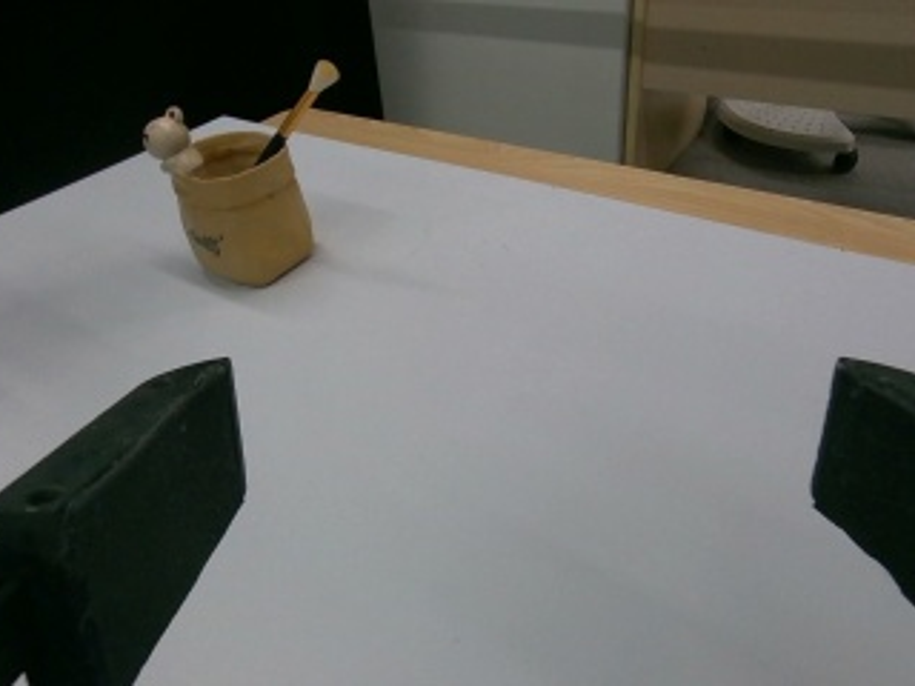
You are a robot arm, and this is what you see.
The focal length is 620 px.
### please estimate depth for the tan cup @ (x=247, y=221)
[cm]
It's about 37.6 cm away.

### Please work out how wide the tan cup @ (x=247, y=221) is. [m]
It measures about 0.075 m.

